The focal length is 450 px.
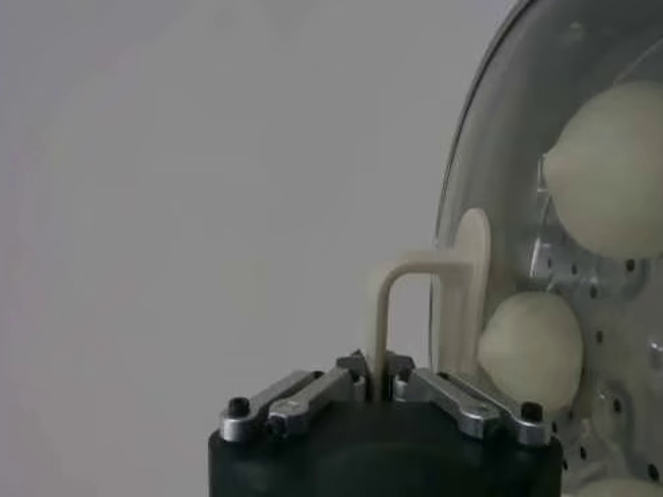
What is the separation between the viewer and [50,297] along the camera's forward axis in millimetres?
518

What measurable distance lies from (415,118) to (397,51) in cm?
7.3

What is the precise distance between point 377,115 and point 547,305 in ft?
1.00

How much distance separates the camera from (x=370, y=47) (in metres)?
0.48

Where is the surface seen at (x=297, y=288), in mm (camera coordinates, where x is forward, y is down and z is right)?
(530, 47, -39)

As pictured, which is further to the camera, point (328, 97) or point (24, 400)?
point (24, 400)

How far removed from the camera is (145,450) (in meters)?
0.56

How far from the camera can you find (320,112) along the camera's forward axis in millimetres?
492

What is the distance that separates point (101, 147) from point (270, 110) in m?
0.18

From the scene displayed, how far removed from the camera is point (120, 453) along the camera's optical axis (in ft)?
1.84

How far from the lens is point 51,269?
20.15 inches

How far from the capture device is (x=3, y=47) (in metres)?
0.47

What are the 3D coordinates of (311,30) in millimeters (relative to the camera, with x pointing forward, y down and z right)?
(475, -233, -21)

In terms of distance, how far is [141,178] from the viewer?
49.6cm

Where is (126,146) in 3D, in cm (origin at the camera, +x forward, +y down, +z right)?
(48.9, -11.0, -22.0)

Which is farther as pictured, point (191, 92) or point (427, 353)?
point (427, 353)

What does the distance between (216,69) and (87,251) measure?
0.812 feet

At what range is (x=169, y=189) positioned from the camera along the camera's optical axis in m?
0.50

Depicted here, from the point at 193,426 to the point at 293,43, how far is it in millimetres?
464

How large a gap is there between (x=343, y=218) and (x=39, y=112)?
0.34 m
